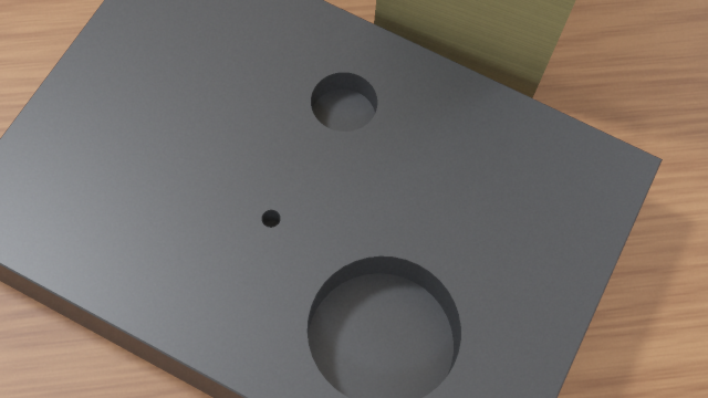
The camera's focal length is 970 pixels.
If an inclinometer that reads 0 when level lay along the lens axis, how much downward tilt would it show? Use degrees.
68°
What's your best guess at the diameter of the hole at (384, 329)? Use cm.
4.4 cm
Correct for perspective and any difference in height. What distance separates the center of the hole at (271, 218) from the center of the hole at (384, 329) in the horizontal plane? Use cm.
4.7 cm
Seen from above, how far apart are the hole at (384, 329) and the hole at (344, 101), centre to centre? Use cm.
7.3 cm
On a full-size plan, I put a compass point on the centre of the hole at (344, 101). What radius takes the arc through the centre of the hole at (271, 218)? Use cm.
4.5 cm
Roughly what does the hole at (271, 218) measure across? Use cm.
0.6 cm
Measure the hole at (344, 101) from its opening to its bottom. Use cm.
1.1 cm
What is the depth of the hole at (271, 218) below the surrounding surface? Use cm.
0.9 cm
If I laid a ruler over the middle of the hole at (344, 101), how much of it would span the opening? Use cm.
2.1 cm
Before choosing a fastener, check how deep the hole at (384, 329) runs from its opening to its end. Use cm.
1.6 cm
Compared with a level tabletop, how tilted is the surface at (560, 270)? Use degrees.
0°
